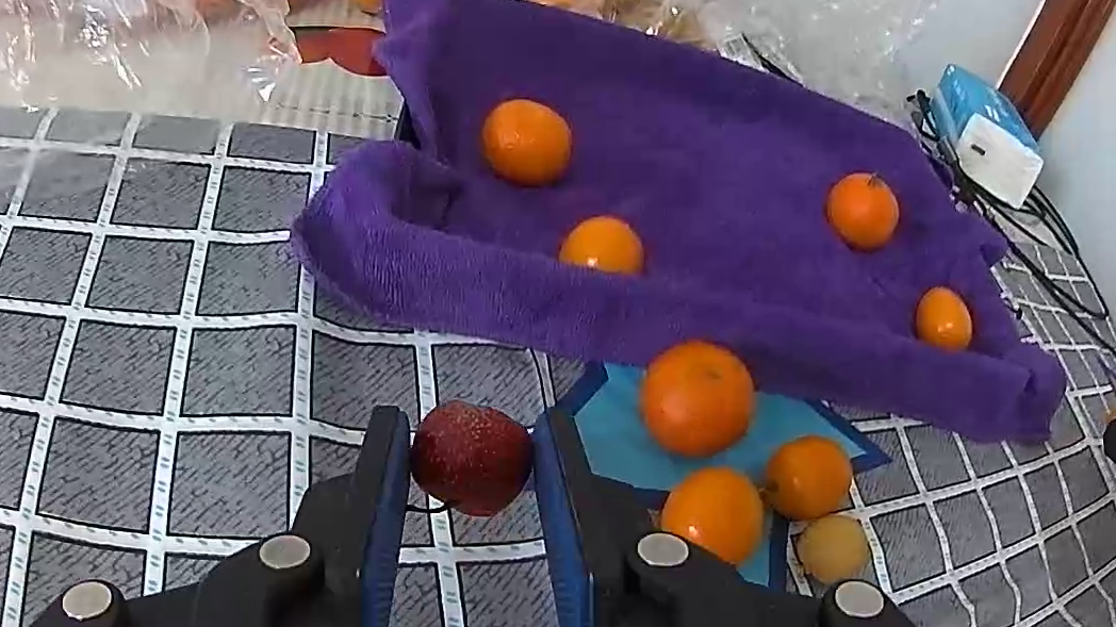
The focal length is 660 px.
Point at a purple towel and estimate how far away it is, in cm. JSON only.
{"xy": [693, 202], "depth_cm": 30.5}
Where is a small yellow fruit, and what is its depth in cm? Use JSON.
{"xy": [833, 546], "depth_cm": 18.0}
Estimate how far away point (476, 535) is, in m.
0.181
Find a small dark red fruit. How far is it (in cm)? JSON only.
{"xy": [473, 455], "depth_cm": 11.6}
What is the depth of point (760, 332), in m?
0.220
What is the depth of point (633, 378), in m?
0.233
